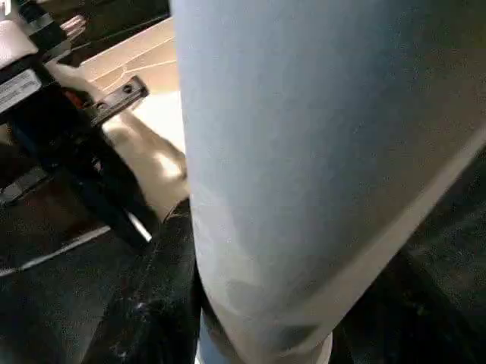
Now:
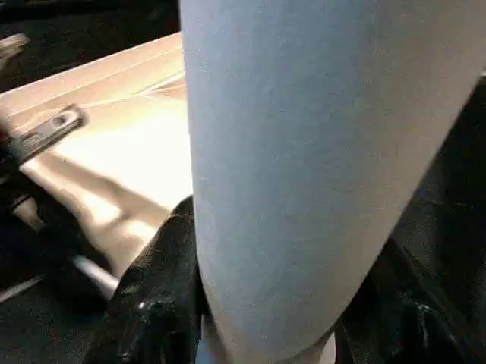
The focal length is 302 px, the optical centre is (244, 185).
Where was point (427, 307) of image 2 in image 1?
on the gripper
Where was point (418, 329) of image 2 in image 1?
on the gripper
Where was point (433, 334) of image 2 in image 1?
on the gripper
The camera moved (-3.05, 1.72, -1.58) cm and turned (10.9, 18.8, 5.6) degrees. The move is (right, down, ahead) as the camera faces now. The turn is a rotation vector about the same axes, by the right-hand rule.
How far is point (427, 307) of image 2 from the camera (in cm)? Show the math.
In image 1: it moves with the camera, so can't triangulate
Estimated depth ≈ 5.8 cm
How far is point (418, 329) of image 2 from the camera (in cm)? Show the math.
In image 1: it moves with the camera, so can't triangulate
Estimated depth ≈ 5.9 cm
